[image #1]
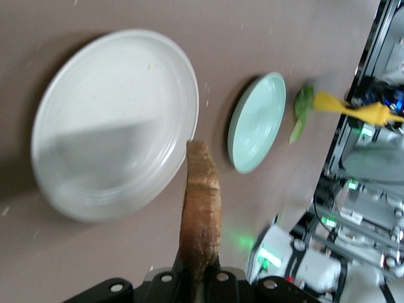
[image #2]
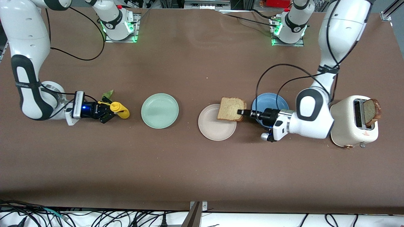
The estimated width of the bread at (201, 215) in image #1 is 0.019 m.
